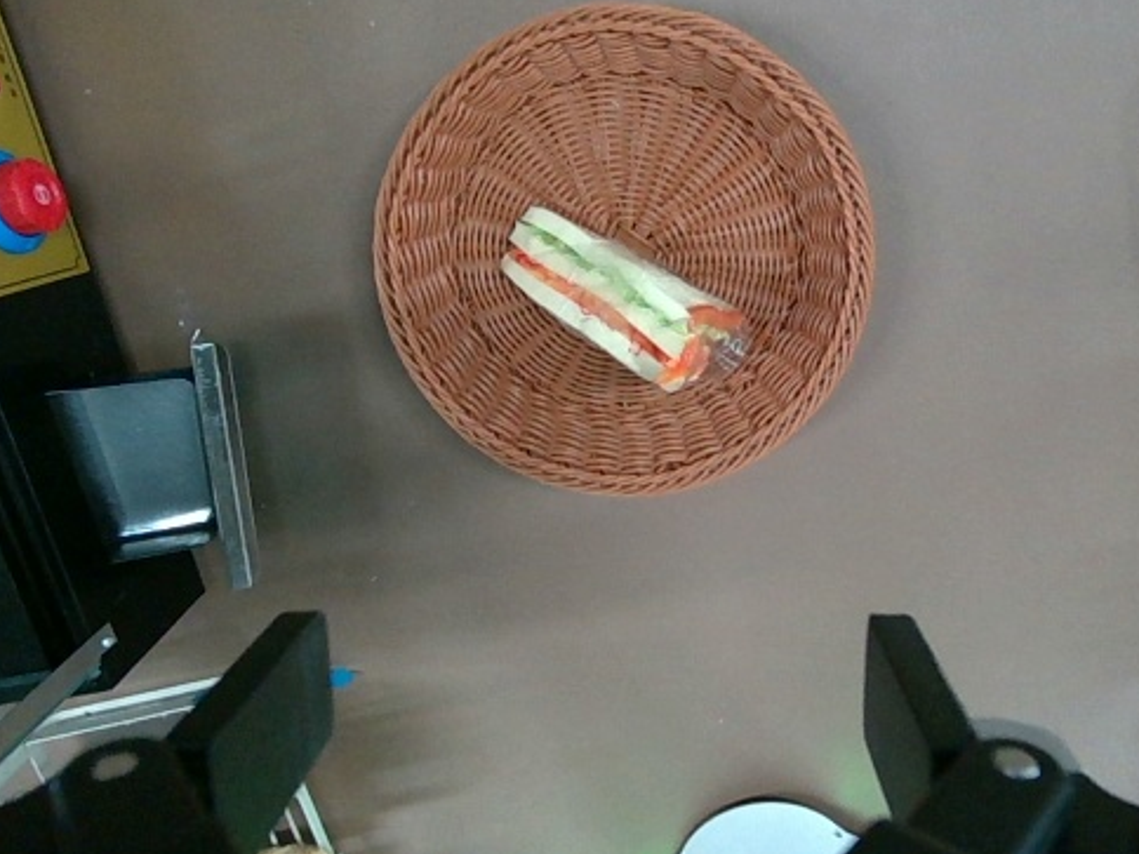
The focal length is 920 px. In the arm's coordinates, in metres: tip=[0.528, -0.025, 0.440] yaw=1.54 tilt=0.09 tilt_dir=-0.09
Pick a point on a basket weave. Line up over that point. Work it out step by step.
Basket weave: pixel (648, 123)
Going straight down, the gripper lands at: (649, 274)
Error right in the image ~ -0.001 m
Error up in the image ~ 0.078 m
Image right, in the arm's axes = (cos(yaw), sin(yaw)) = (cos(1.54), sin(1.54)) = (0.031, 1.000)
Image up, in the arm's axes = (-sin(yaw), cos(yaw)) = (-1.000, 0.031)
Move = error right * image right + error up * image up = -0.001 * (0.031, 1.000) + 0.078 * (-1.000, 0.031) = (-0.078, 0.001) m
Target = tip + move = (0.528, -0.025) + (-0.078, 0.001) = (0.450, -0.024) m
Length of the move = sqrt((-0.078)**2 + 0.001**2) = 0.078 m
Lined up before moving (within 0.02 m)? 0.078 >= 0.02, so no
